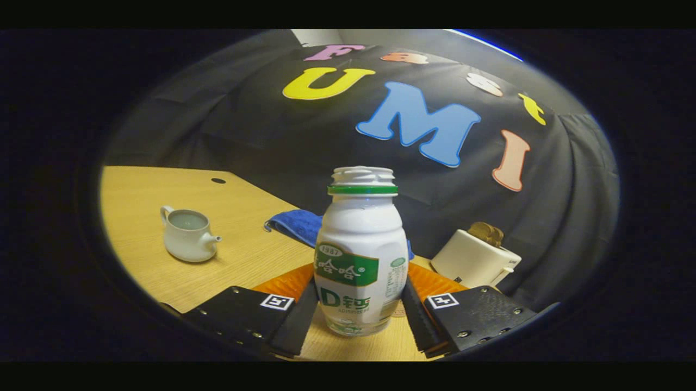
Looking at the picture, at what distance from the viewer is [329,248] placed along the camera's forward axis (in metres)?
0.087

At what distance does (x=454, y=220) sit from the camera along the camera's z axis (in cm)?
45.3

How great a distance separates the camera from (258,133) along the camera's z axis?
490 millimetres

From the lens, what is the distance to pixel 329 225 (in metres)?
0.090

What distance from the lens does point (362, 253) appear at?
0.081 metres

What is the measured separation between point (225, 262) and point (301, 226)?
0.642 feet

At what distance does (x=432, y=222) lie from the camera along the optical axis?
1.535 ft

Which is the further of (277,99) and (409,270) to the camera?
(277,99)

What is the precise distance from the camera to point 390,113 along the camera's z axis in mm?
418

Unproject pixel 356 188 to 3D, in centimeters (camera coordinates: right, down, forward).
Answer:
(0.4, -1.2, 8.4)

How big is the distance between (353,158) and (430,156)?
0.237 metres

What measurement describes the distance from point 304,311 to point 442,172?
20.36 inches

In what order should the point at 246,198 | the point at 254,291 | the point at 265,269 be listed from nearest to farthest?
1. the point at 254,291
2. the point at 265,269
3. the point at 246,198

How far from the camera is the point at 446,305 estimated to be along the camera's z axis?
0.190 ft

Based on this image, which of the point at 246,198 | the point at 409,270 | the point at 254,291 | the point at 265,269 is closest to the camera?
the point at 254,291

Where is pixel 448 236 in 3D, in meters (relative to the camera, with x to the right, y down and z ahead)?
(0.336, 0.106, 0.466)

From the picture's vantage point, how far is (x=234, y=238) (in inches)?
9.18

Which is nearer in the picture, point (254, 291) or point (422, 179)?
point (254, 291)

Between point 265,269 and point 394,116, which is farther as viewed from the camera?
point 394,116

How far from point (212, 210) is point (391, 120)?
55.8cm

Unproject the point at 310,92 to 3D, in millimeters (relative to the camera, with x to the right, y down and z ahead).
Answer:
(-140, -482, 431)

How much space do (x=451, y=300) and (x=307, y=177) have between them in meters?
0.514

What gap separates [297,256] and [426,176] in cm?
42.5
